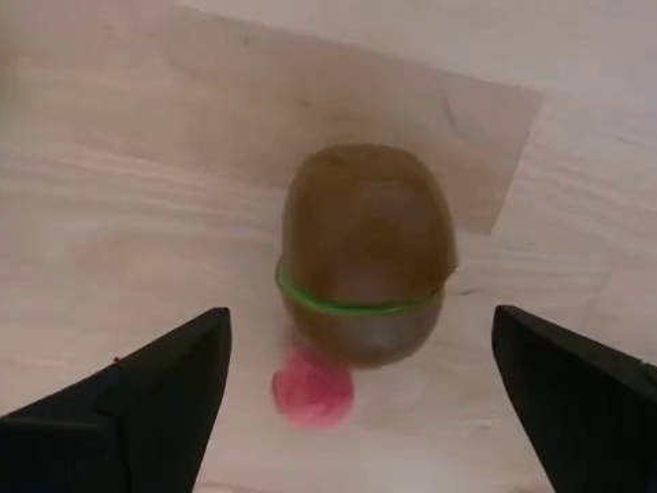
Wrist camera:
(1) What's the z-distance of the brown kiwi at pixel column 363, row 254 from the camera? Use a full sentence.
Solution: The camera is separated from the brown kiwi at pixel column 363, row 254 by 11.0 cm.
(2) How much distance separates the camera from pixel column 95, row 121? Use a full sentence.
Solution: Pixel column 95, row 121 lies at roughly 14.0 cm from the camera.
(3) What's the 3D distance the brown kiwi at pixel column 363, row 254 to pixel column 605, row 158? Use a full sentence.
Solution: Between the brown kiwi at pixel column 363, row 254 and pixel column 605, row 158, the distance is 9.4 cm.
(4) Where along the depth axis is pixel column 320, row 58, counting from the camera? Use a full sentence.
Solution: Pixel column 320, row 58 appears at a camera distance of 13.4 cm.
(5) Order pixel column 652, row 204 and pixel column 628, row 462 by distance to the camera: which is closest? Use a full sentence.
Solution: Between pixel column 628, row 462 and pixel column 652, row 204, the nearer to the camera turns out to be pixel column 628, row 462.
(6) Pixel column 192, row 49 or pixel column 512, row 218, farther from camera? Use a full sentence.
Solution: Of the two, pixel column 192, row 49 and pixel column 512, row 218, the farther is pixel column 512, row 218.
(7) How far is pixel column 605, row 158 from me, looking through this camera? Use a full sentence.
Solution: As far as I can tell, pixel column 605, row 158 is 14.6 cm from the camera.
